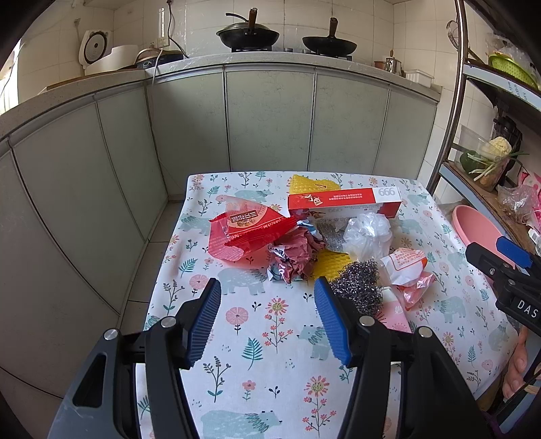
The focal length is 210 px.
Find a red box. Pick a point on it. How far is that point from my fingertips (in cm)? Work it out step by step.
Where the fingertips would meet: pixel (268, 284), depth ≈ 13.1 cm
Red box: pixel (346, 203), depth ≈ 22.3 cm
Forward = object depth − fingertip depth = 22.3 − 13.1 = 9.2 cm
Right of the fingertips ≈ 8.8 cm
Down from the fingertips ≈ -6.5 cm
Distance = √(forward² + right² + down²) = √(9.2² + 8.8² + (-6.5)²) = 14.3 cm
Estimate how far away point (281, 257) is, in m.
0.201
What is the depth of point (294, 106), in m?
0.816
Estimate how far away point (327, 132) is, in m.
0.906
